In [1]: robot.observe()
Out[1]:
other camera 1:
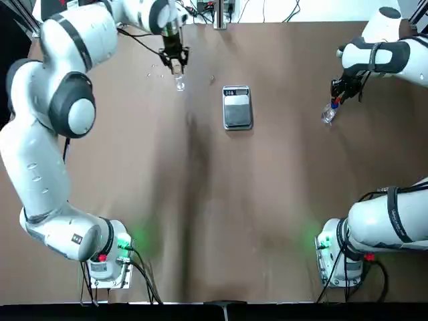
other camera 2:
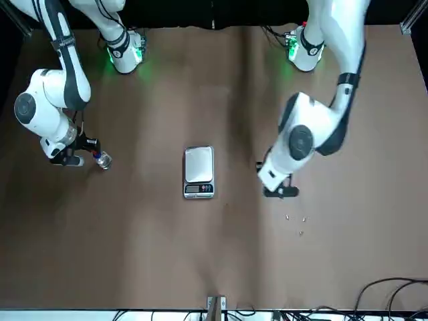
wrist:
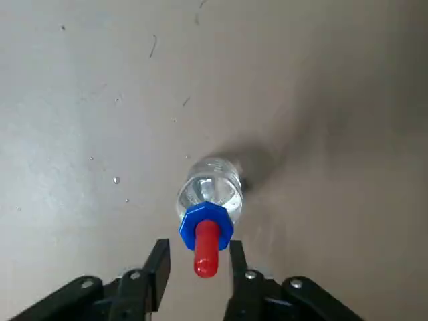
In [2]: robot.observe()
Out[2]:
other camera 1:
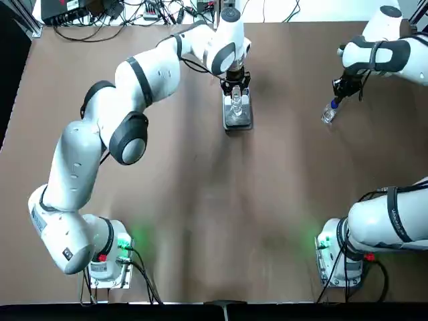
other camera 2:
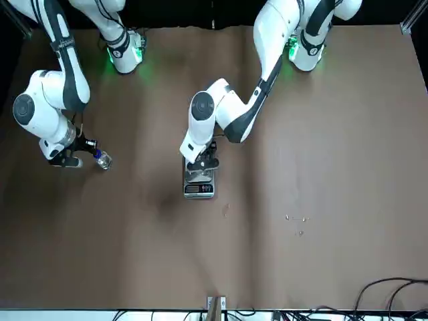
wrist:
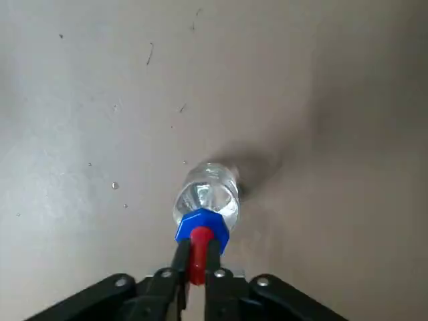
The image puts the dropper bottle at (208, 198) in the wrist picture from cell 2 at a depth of 20.8 centimetres.
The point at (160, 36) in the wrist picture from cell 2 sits 24.2 centimetres from the camera.
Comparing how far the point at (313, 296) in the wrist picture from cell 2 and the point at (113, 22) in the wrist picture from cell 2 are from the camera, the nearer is the point at (113, 22) in the wrist picture from cell 2.
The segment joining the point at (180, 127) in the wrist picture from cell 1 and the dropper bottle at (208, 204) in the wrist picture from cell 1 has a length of 11.2 centimetres.
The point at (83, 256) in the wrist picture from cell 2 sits 30.3 centimetres from the camera.
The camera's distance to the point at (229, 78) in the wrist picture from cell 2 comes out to 25.0 centimetres.
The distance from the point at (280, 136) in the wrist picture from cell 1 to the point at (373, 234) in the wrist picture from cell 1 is 15.7 centimetres.
